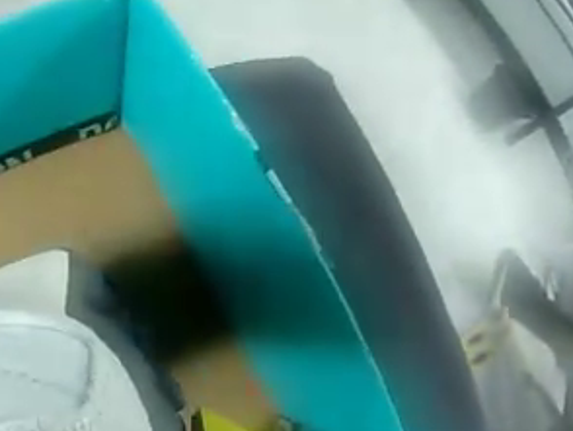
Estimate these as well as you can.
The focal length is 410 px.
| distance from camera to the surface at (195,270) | 29.9 centimetres |
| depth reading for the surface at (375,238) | 38.7 centimetres |
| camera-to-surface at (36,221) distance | 26.0 centimetres |
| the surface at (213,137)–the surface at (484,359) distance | 164.6 centimetres |
